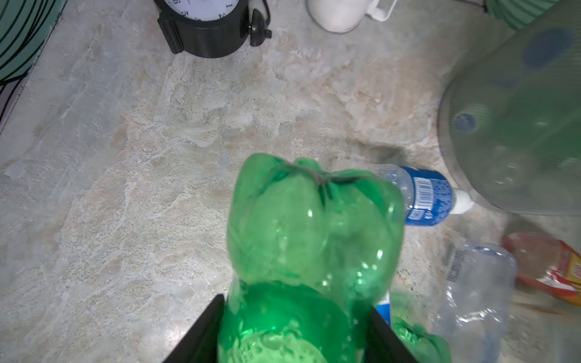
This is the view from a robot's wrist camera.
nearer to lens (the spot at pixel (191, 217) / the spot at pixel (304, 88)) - The spot at pixel (191, 217).
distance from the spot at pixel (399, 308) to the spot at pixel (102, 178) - 37.0 cm.
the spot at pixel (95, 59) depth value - 22.8 cm.
